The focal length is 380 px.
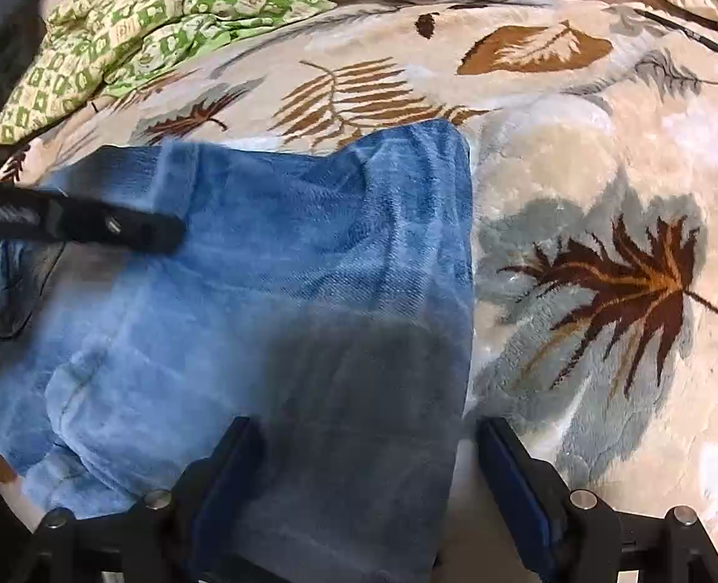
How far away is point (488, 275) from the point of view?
133 mm

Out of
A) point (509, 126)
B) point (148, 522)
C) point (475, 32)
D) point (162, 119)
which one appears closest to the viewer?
point (148, 522)

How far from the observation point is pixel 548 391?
11.0cm

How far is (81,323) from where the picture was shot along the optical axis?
149 mm

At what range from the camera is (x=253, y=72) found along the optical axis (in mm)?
319

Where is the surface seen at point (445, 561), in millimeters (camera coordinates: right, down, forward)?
(26, 80, 91)

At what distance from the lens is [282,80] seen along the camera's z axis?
290 millimetres

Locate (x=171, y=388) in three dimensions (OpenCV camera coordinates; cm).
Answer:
(-6.7, 3.4, 12.2)

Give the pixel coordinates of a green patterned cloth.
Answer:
(130, 21)

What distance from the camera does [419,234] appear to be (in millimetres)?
117

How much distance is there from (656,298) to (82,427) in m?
0.233

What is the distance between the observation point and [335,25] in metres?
0.352

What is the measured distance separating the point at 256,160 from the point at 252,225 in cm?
3.4

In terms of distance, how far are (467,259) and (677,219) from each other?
0.419 feet

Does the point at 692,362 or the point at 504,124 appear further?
the point at 504,124

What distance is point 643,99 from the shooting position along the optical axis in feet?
0.550

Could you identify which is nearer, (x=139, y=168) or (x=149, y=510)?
(x=149, y=510)

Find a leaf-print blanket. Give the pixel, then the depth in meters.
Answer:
[577,183], 0.127 meters

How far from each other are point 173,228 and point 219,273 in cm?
3.6
